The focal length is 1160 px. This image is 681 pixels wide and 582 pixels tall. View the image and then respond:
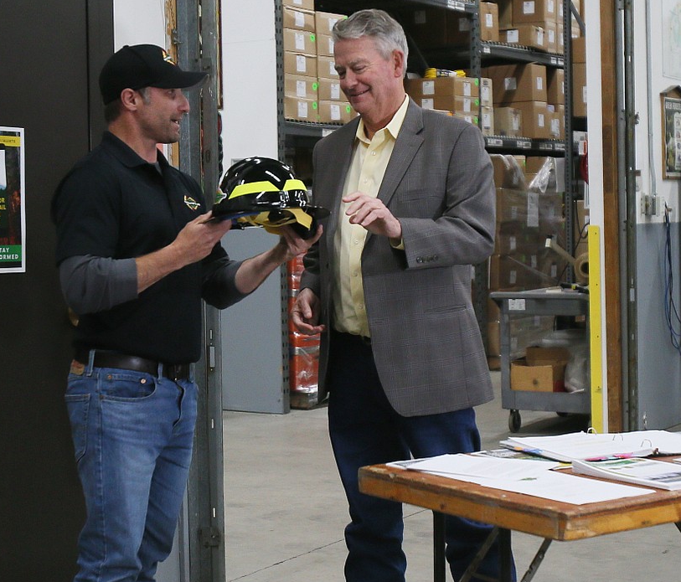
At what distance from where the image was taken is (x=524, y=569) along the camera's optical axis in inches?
151

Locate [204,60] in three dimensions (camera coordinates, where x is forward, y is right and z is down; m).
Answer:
(3.60, -0.42, -0.71)

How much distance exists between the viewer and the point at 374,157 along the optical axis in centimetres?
278

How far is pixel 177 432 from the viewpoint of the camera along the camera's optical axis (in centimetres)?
254

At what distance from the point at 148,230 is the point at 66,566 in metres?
1.26

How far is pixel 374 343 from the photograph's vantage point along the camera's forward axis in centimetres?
262

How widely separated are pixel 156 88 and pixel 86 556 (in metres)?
0.99

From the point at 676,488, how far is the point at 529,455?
388mm

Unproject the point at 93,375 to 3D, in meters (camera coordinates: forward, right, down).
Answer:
(2.38, -0.51, 0.17)

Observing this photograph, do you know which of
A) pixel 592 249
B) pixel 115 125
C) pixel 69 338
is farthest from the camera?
pixel 592 249

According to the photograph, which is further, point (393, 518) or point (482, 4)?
point (482, 4)

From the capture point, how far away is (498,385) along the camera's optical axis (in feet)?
27.1

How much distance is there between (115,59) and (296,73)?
460 cm

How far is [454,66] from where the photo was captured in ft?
30.4

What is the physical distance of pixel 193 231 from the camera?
232 centimetres

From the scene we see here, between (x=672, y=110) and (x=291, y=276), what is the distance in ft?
7.71

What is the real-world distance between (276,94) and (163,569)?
154 inches

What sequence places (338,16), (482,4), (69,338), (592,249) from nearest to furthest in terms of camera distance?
(69,338) → (592,249) → (338,16) → (482,4)

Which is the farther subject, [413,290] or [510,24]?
[510,24]

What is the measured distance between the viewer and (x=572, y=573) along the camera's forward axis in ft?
12.7

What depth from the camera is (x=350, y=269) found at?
2736 mm

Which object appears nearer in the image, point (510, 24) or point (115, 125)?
point (115, 125)

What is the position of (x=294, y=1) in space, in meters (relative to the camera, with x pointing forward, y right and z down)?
(6.95, -0.27, -1.71)
